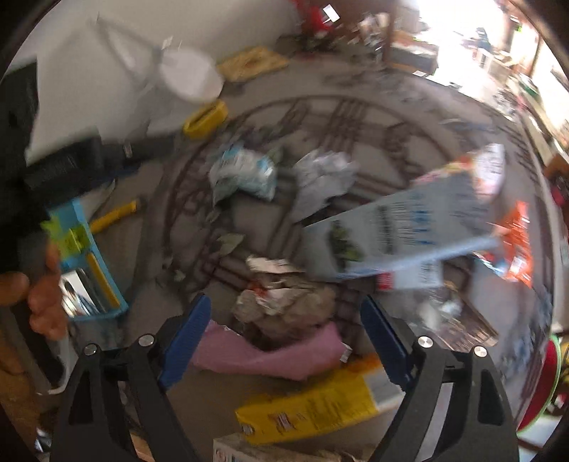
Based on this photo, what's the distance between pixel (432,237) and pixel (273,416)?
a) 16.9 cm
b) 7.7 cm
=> a) 16.9 cm
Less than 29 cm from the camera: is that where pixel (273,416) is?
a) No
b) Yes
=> b) Yes
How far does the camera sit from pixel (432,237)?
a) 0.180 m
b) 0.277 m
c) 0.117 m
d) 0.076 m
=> c) 0.117 m
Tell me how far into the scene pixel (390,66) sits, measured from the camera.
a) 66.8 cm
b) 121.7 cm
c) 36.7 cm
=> c) 36.7 cm
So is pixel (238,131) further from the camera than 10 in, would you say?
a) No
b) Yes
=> b) Yes
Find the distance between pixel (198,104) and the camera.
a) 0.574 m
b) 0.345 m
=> b) 0.345 m
